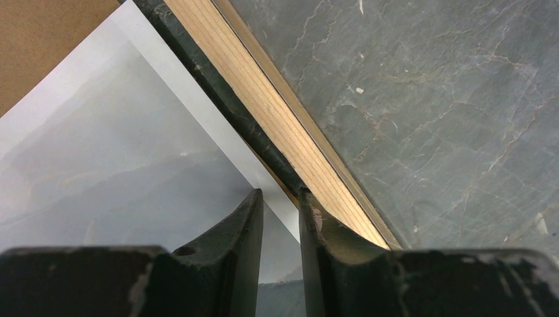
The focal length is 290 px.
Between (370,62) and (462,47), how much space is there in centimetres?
4.3

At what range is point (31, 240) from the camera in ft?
0.52

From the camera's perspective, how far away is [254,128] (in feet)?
0.47

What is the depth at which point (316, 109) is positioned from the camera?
140 mm

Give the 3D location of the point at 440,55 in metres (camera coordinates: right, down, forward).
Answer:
(0.073, -0.049, 0.132)

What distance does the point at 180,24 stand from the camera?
125 mm

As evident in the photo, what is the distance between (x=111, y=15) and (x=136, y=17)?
1.0 centimetres

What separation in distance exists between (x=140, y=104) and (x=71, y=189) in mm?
62

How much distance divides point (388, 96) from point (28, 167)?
18.5 cm

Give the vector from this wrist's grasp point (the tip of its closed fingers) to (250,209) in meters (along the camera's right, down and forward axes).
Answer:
(-0.011, 0.001, -0.039)

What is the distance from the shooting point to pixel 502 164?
5.98 inches

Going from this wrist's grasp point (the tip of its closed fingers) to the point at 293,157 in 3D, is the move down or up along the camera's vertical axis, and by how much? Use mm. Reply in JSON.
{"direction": "up", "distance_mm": 20}

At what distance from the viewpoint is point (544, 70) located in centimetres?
13.5

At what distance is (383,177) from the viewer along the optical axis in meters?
0.15

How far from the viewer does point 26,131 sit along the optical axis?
13.7 centimetres

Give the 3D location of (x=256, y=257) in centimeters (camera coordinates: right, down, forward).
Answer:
(-1.1, 3.9, 11.2)

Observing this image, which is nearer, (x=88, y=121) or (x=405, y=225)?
(x=88, y=121)

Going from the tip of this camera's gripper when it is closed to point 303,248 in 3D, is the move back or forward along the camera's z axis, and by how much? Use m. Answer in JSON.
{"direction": "back", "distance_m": 0.032}

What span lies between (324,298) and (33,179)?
0.16m

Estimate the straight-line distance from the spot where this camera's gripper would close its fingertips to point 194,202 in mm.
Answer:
47

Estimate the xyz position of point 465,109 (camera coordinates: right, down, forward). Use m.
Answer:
(0.090, -0.025, 0.141)

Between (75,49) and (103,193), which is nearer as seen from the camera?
(75,49)

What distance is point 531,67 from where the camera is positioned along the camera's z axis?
13.5cm

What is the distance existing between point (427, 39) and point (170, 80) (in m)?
0.12
